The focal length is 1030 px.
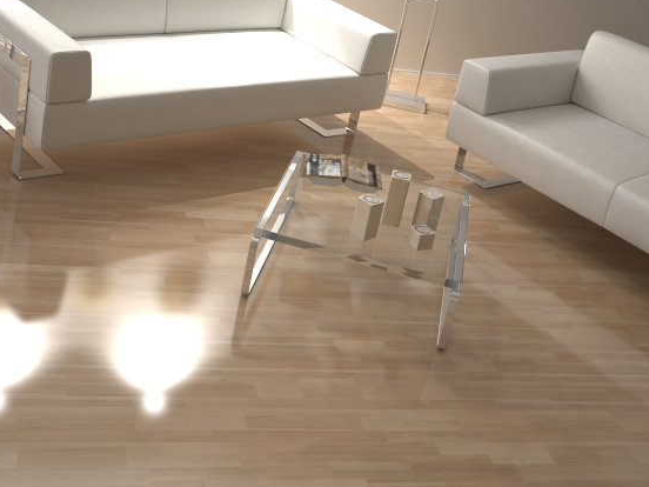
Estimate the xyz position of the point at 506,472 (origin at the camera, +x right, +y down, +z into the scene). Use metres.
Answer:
(0.50, 0.63, 3.03)

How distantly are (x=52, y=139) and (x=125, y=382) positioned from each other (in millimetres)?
1173

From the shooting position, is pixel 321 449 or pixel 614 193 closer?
pixel 321 449

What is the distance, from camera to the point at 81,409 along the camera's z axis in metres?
2.87

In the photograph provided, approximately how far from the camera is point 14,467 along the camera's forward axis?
263cm

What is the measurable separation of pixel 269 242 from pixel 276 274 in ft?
0.68

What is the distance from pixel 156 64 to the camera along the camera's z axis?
4210 mm

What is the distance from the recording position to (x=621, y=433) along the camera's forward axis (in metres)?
3.31

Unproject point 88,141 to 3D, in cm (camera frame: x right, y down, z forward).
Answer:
(-90, -38, 388)

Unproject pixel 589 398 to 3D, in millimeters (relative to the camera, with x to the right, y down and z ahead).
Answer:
(842, 481, 3442)

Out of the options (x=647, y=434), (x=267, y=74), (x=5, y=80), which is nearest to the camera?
(x=647, y=434)

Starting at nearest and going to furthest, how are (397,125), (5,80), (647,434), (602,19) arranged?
1. (647,434)
2. (5,80)
3. (397,125)
4. (602,19)

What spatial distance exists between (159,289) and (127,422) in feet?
2.25

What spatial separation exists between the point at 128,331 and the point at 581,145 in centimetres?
213

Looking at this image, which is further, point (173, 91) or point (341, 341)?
point (173, 91)

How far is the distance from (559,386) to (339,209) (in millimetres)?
932

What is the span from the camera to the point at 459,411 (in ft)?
10.6

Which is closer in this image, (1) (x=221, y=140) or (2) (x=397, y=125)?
(1) (x=221, y=140)

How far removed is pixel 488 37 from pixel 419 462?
3729mm

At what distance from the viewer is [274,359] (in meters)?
3.26

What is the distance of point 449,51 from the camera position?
6.12 m

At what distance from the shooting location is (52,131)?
12.3 ft

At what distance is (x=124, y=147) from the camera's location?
4385mm
